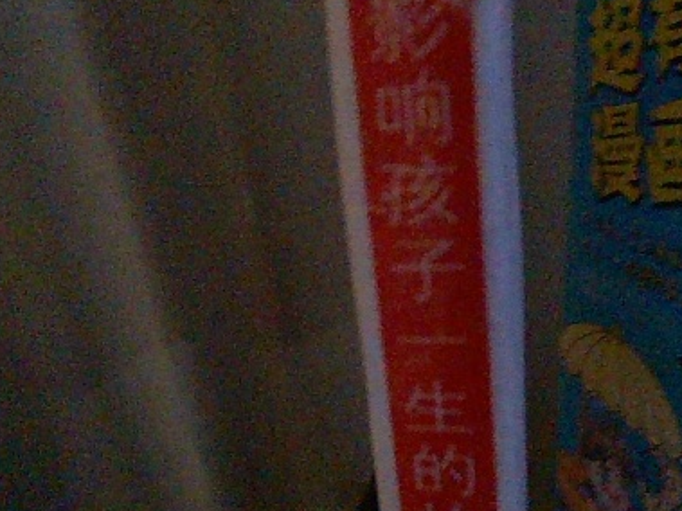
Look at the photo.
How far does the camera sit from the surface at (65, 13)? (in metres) About 0.339 metres.
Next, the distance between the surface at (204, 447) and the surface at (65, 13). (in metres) Looks like 0.237 metres.
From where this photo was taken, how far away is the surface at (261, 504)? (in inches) Around 16.9 inches.
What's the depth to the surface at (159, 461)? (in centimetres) 41.1 centimetres from the camera.
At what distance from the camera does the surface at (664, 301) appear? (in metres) It's 0.197 metres away.
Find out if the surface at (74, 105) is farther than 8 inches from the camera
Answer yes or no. Yes
